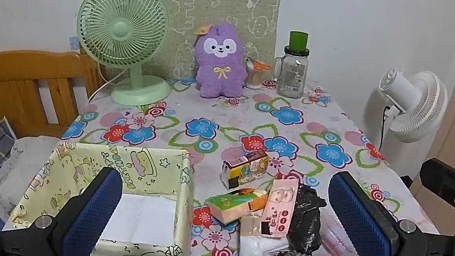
Q: Give the 3D distance separating the purple plush toy at pixel (x=222, y=72) and the green desk fan at pixel (x=123, y=15). I need it in centimeters. Leave out the unit.
A: 30.0
Q: Ignore everything else; how wide is the purple plush toy (centimeters)? Leave out the unit.
A: 12.5
Q: how big is the small carton at pixel (x=249, y=167) lengthwise
I need it in centimeters. Leave out the unit.
A: 8.0
Q: camera to the small carton at pixel (x=249, y=167) distance pls
I need it in centimeters. Leave out the unit.
A: 37.9
